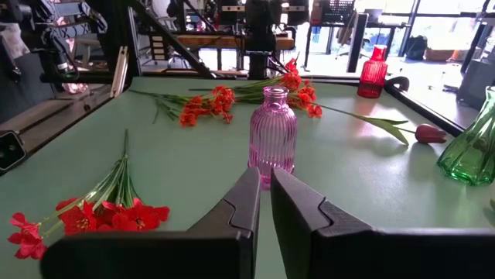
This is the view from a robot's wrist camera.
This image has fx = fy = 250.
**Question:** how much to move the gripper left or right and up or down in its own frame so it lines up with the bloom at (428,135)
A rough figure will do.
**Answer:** In the tool frame, pointing the fingers straight at the bloom at (428,135) calls for a shift of 30 centimeters to the right and 9 centimeters down.

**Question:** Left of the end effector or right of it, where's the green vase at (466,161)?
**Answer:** Right, no doubt.

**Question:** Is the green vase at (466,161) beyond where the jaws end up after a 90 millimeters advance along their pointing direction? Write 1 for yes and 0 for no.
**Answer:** 1

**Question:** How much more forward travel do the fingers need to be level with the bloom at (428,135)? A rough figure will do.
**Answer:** Looks like 31 centimeters.

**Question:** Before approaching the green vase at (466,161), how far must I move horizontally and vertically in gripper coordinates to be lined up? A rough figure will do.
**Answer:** Go 29 centimeters to the right and 9 centimeters down.

